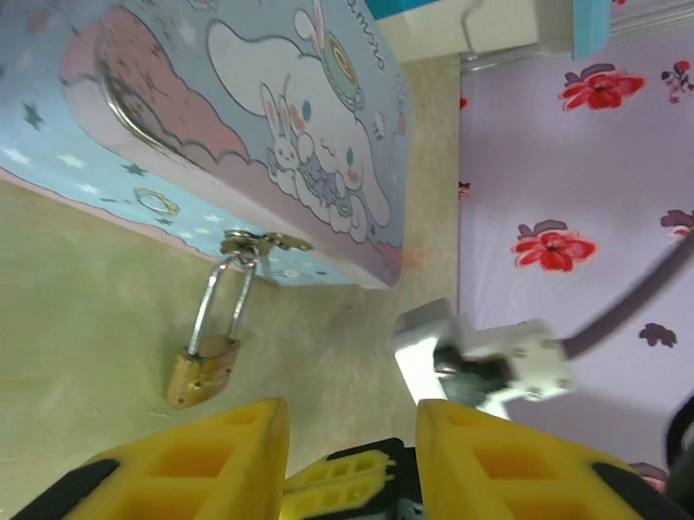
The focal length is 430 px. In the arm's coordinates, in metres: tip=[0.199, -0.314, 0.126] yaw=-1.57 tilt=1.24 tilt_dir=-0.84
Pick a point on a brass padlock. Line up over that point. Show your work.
Brass padlock: at (203, 367)
Going straight down, the gripper lands at: (53, 368)
Offset right in the picture ~ 0.048 m
Offset up in the picture ~ -0.002 m
Picture right, in the arm's axes = (cos(yaw), sin(yaw)) = (cos(-1.57), sin(-1.57)) = (0.001, -1.000)
Picture up, in the arm's axes = (-sin(yaw), cos(yaw)) = (1.000, 0.001)
Move = offset right * picture right + offset up * picture up = 0.048 * (0.001, -1.000) + (-0.002) * (1.000, 0.001) = (-0.002, -0.048) m
Target = tip + move = (0.199, -0.314) + (-0.002, -0.048) = (0.197, -0.362) m
Length of the move = sqrt((-0.002)**2 + (-0.048)**2) = 0.048 m
Already lined up (within 0.02 m)? 0.048 >= 0.02, so no
